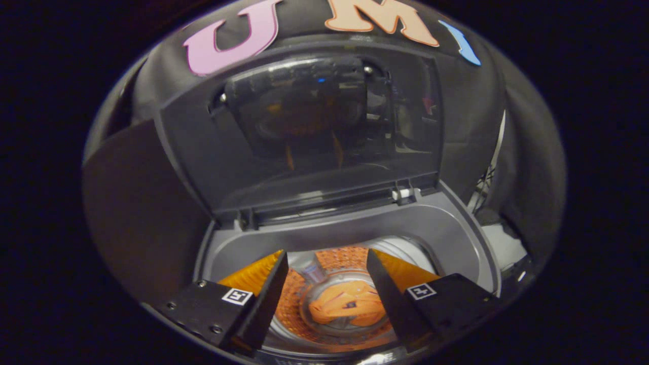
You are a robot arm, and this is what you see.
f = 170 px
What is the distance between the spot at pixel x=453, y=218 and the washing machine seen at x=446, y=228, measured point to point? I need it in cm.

1.7 centimetres.

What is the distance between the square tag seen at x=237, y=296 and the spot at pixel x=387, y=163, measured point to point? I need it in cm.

21.2 centimetres.

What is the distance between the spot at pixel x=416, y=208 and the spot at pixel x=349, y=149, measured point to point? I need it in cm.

11.8 centimetres.

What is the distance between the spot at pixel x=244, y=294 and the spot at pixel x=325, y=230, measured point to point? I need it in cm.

14.1 centimetres.

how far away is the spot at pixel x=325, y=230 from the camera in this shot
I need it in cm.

19.7 centimetres.

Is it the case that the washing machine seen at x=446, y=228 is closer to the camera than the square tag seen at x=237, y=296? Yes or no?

No.

